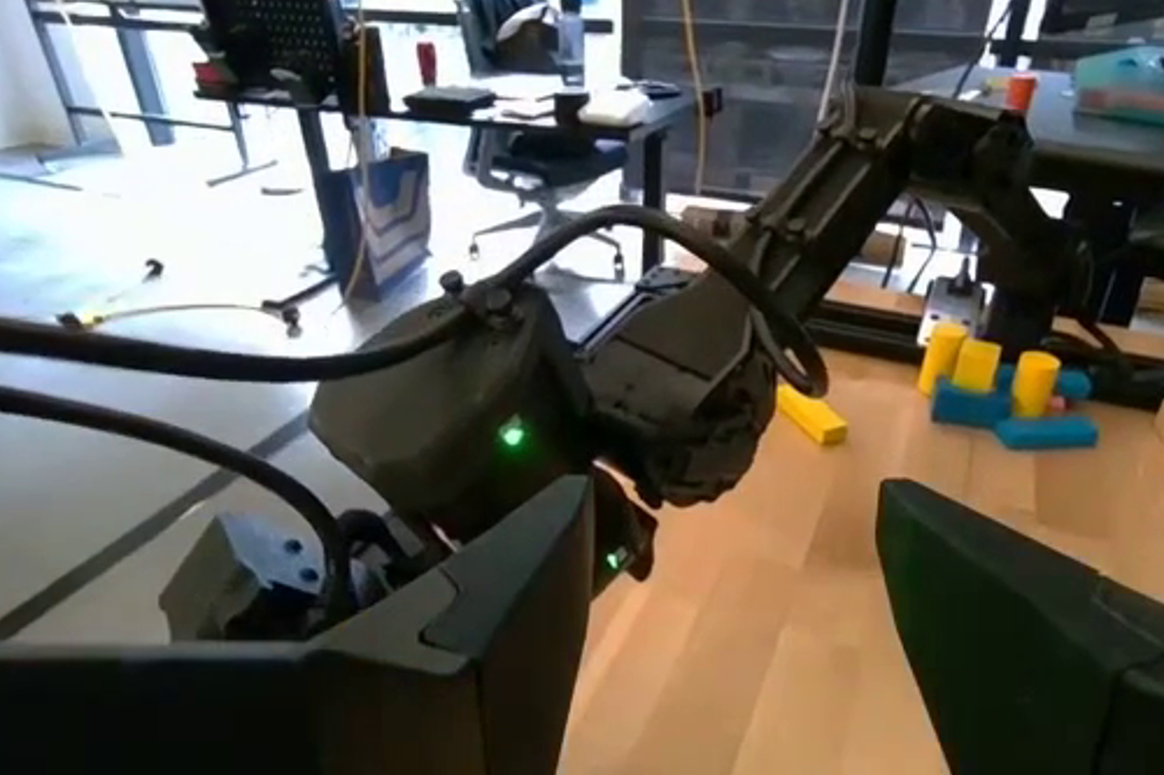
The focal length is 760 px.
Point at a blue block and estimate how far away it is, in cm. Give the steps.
Position in the image: (1053, 434)
Edge pixels: (997, 435), (1095, 430)
Apparent span = sqrt((1095 - 997)^2 + (435 - 430)^2) = 98 px
Real span: about 7.6 cm
Depth = focal length * real span / apparent span = 760 * 7.6 / 98 = 58.9 cm
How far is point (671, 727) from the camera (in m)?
0.38
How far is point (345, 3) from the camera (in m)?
2.10
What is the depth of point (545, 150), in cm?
283.6
